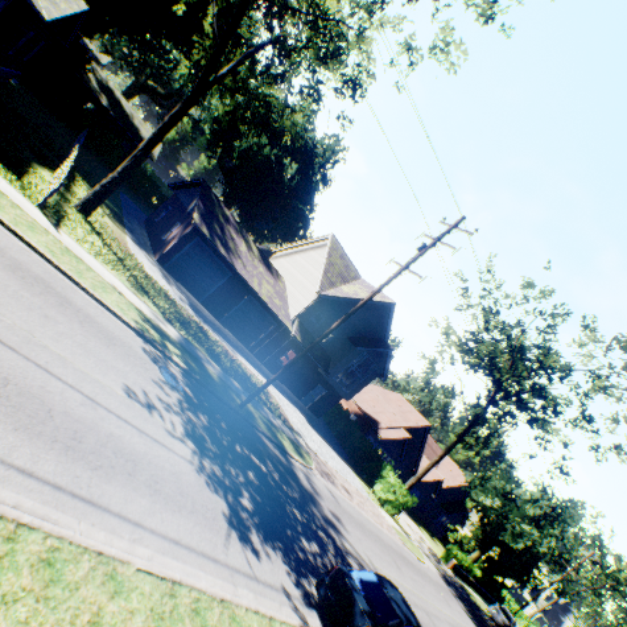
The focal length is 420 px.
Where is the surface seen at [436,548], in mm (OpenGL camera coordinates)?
(12623, -24415, -42851)

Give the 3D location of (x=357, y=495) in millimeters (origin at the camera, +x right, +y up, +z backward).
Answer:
(2683, -11477, -25891)

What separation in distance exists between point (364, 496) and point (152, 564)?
2463 cm

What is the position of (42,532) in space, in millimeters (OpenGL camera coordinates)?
(-3441, -2785, -4948)

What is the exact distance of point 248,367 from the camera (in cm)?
2669

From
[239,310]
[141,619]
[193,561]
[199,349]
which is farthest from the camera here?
[239,310]

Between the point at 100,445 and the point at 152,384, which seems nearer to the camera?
the point at 100,445

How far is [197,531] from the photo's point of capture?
8.12m

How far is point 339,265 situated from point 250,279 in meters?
9.98

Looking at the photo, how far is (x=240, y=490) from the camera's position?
450 inches

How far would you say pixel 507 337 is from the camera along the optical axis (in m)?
30.3

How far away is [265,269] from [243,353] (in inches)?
287

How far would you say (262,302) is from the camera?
30527 mm

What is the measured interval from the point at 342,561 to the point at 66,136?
115 feet

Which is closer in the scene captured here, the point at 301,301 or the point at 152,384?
the point at 152,384

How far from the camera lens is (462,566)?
135 feet

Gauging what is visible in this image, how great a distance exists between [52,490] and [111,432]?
2386mm

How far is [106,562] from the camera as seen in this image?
5.44m

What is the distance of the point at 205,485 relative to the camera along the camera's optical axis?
9.85 meters

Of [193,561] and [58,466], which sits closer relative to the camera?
[58,466]

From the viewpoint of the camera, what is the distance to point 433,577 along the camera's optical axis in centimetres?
2831

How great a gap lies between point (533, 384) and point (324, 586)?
81.0 ft

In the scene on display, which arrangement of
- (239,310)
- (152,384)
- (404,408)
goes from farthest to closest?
(404,408) → (239,310) → (152,384)
